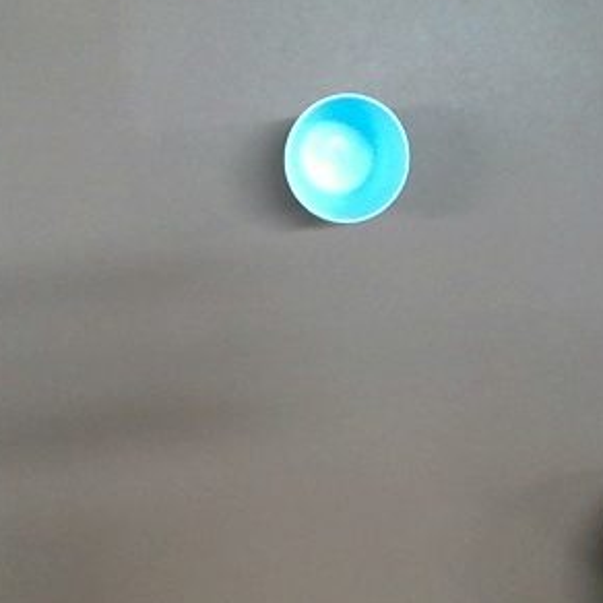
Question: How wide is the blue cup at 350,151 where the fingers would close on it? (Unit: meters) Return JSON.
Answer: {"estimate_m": 0.081}

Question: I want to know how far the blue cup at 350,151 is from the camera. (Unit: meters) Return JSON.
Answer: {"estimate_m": 0.552}

